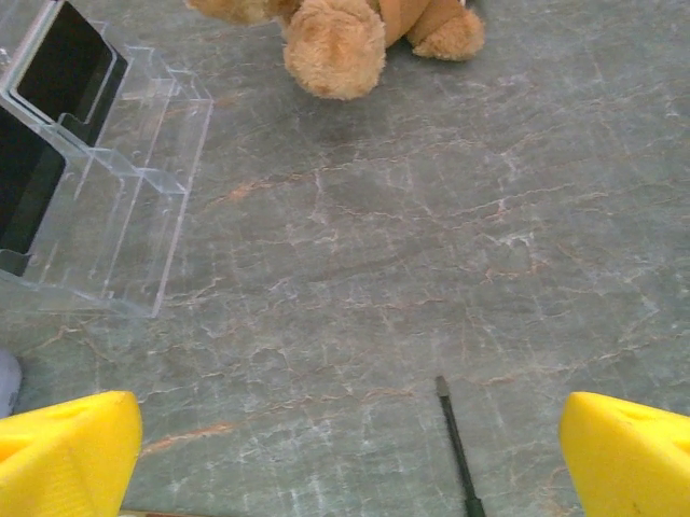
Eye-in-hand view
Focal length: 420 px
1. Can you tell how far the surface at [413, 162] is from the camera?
328 mm
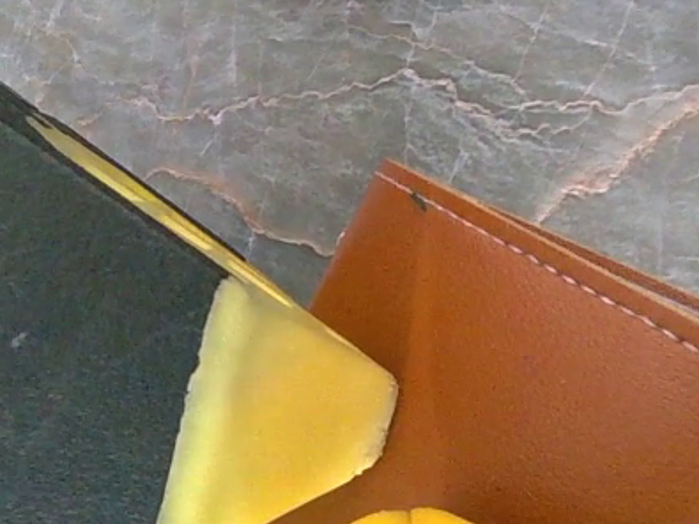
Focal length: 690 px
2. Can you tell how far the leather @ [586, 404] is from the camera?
85 mm
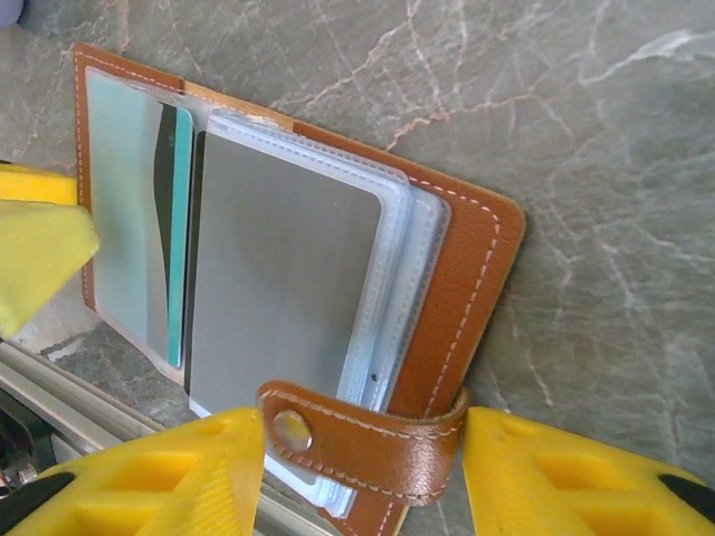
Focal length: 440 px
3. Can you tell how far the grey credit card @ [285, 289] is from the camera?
106 mm
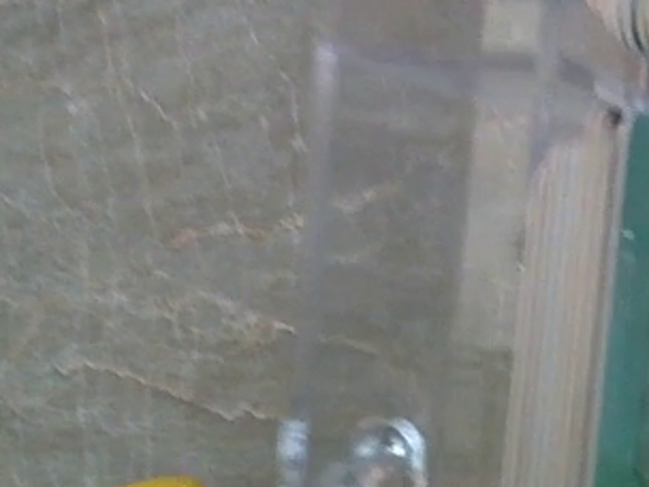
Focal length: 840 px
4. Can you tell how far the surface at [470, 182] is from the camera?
175 mm
